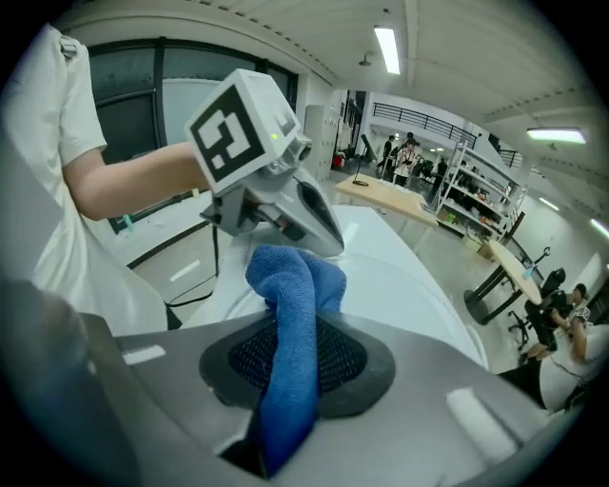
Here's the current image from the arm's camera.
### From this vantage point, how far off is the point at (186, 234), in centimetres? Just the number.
160.0

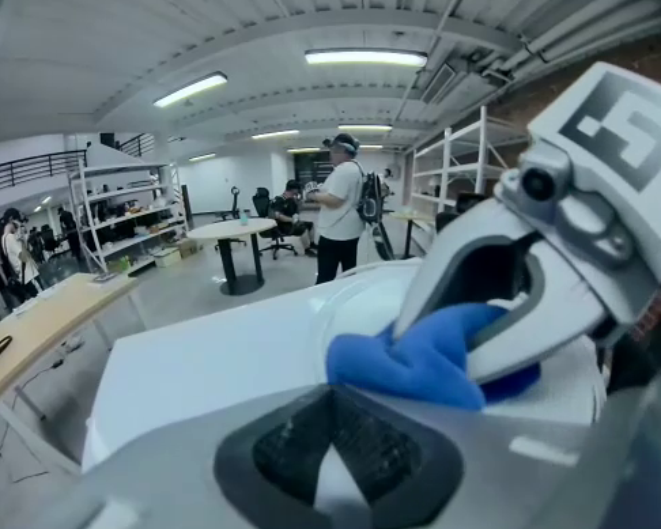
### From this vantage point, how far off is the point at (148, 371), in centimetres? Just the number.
11.6

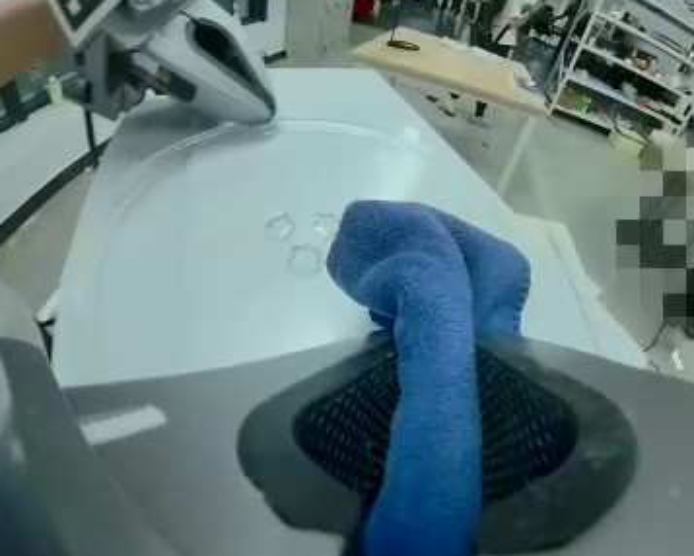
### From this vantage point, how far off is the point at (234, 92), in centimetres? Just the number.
18.2

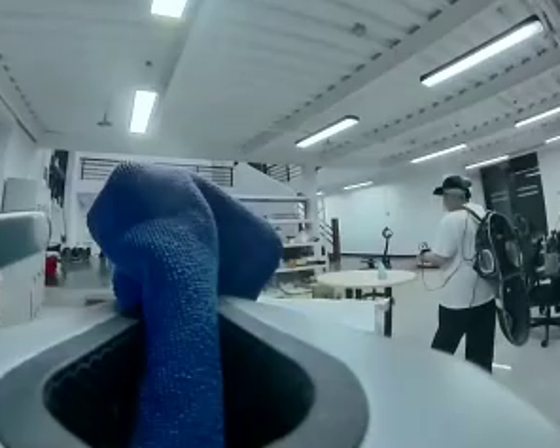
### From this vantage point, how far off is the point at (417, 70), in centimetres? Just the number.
290.2

